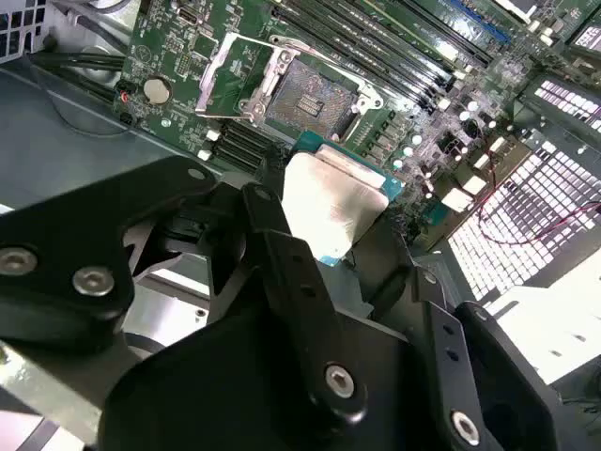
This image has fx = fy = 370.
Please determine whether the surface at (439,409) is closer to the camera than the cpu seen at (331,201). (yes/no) Yes
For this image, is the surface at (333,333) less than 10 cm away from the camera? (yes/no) Yes
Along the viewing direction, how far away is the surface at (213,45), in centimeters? Seen from the camera, the surface at (213,45) lies at a depth of 28.1 cm.
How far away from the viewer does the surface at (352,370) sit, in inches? From the viewpoint of this photo, the surface at (352,370) is 2.5 in away.
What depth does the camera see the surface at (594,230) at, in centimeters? The range from the camera to the surface at (594,230) is 21.7 cm.
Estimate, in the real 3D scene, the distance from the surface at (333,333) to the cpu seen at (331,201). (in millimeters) Measured point to point, the surface at (333,333) and the cpu seen at (331,201) are 82 mm apart.
